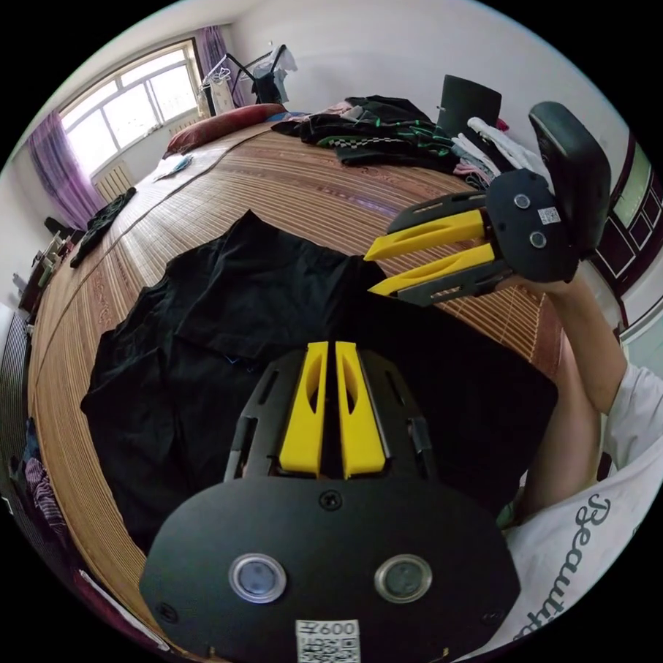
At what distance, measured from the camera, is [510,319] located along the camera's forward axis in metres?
0.268

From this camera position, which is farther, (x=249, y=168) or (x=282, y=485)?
(x=249, y=168)

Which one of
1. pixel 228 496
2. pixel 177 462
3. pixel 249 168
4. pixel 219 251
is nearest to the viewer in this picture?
pixel 228 496

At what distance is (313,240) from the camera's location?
357mm

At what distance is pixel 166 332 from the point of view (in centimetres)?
27.3

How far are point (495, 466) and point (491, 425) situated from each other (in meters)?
0.059

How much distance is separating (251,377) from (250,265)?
188 mm

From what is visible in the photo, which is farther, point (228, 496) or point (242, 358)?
point (242, 358)

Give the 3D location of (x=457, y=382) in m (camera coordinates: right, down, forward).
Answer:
(0.159, 0.062, 0.224)

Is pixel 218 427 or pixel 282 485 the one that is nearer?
pixel 282 485

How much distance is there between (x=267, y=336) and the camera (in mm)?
266

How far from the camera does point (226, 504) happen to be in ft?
0.130

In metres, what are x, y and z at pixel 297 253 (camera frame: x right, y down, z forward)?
(-0.056, -0.129, 0.324)

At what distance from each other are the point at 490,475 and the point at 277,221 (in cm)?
56.4

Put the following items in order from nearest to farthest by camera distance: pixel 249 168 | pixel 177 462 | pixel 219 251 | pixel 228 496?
1. pixel 228 496
2. pixel 177 462
3. pixel 219 251
4. pixel 249 168

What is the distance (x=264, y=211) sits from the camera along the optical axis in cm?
41.0

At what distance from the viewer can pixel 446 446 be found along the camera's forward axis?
0.650ft

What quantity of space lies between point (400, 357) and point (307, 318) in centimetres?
12.9

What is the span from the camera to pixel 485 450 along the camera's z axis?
0.188 meters

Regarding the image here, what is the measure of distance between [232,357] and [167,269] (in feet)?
0.915

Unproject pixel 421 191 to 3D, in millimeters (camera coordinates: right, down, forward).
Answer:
(209, -328, 394)

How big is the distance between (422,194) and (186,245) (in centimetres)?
55.6

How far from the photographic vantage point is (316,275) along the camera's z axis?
0.964 ft
